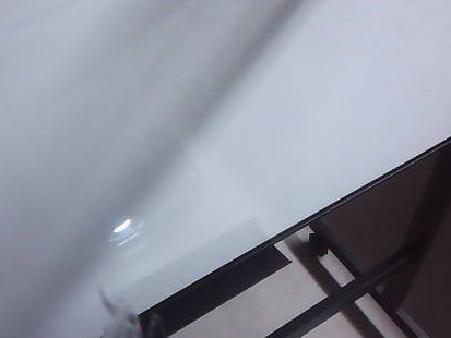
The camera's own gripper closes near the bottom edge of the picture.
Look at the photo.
Camera view: the whiteboard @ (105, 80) left or right of the gripper?
left
Would a 10 centimetres advance of the TCP along its approach vector fall short of the whiteboard?
yes
